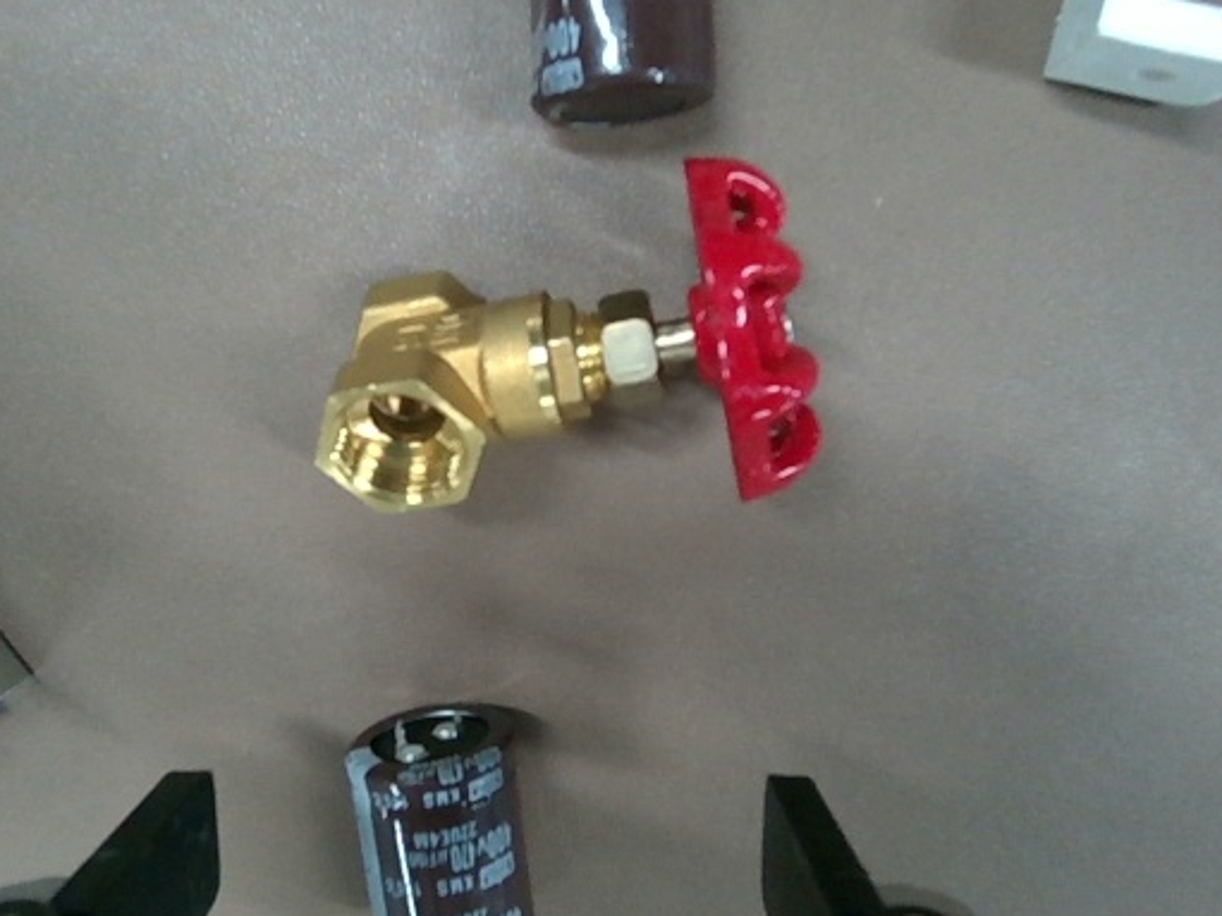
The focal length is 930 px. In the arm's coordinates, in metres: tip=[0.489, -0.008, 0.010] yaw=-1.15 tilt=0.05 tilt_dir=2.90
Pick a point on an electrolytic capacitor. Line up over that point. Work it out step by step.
Electrolytic capacitor: pixel (448, 855)
Spot straight below the gripper: (490, 826)
Gap right in the image ≈ -0.006 m
Gap up in the image ≈ -0.002 m
Image right, in the arm's axes = (cos(yaw), sin(yaw)) = (cos(-1.15), sin(-1.15)) = (0.408, -0.913)
Image up, in the arm's axes = (-sin(yaw), cos(yaw)) = (0.913, 0.408)
Move = gap right · image right + gap up · image up = -0.006 · (0.408, -0.913) + (-0.002) · (0.913, 0.408) = (-0.004, 0.005) m
Target = tip + move = (0.489, -0.008) + (-0.004, 0.005) = (0.485, -0.003) m
Distance to move = √((-0.004)² + 0.005²) = 0.006 m
Already lined up (within 0.02 m)? 0.006 < 0.02, so yes
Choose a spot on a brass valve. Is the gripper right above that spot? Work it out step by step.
Brass valve: pixel (575, 364)
Spot straight below the gripper: (490, 826)
Gap right in the image ≈ 0.017 m
Gap up in the image ≈ 0.081 m
Image right, in the arm's axes = (cos(yaw), sin(yaw)) = (cos(-1.15), sin(-1.15)) = (0.408, -0.913)
Image up, in the arm's axes = (-sin(yaw), cos(yaw)) = (0.913, 0.408)
Move = gap right · image right + gap up · image up = 0.017 · (0.408, -0.913) + 0.081 · (0.913, 0.408) = (0.081, 0.018) m
Target = tip + move = (0.489, -0.008) + (0.081, 0.018) = (0.570, 0.010) m
Distance to move = √(0.081² + 0.018²) = 0.083 m
Lined up (within 0.02 m)? 0.083 ≥ 0.02, so no
